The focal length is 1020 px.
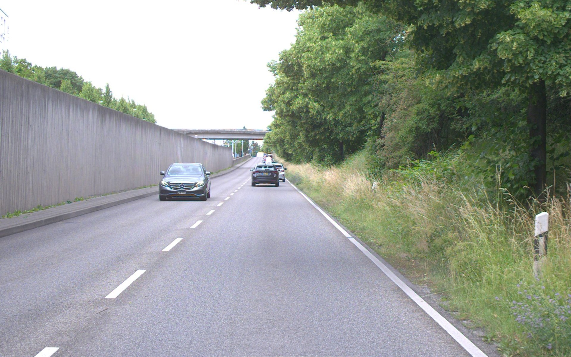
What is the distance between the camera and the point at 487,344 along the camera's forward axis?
346 inches

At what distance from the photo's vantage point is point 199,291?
39.3 feet

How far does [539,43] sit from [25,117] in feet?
48.1

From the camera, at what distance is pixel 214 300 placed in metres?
11.3

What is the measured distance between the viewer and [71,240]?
19.1 metres

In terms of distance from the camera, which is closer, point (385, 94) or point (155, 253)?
point (155, 253)

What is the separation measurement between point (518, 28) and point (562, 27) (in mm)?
1631

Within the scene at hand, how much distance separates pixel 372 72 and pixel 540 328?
91.9 ft

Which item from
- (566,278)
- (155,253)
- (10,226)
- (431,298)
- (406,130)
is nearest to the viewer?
(566,278)

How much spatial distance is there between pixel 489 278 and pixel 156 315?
12.3 ft

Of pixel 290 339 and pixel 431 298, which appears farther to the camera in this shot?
pixel 431 298

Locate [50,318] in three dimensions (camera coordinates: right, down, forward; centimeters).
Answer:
(-224, 137, 979)

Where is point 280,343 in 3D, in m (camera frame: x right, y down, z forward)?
(-0.03, 1.42, 8.67)

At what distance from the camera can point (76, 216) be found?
26381mm

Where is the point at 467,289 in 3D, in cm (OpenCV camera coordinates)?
(208, 128, 1152)

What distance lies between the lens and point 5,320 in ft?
32.2

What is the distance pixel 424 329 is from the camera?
935 cm

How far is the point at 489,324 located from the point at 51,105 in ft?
62.9

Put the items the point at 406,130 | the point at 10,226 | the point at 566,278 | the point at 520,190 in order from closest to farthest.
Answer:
the point at 566,278, the point at 520,190, the point at 10,226, the point at 406,130

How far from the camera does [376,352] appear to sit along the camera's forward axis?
8.33m

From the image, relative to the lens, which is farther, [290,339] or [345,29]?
[345,29]

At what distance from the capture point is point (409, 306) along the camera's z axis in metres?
11.0

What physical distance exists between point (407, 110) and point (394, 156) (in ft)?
4.66
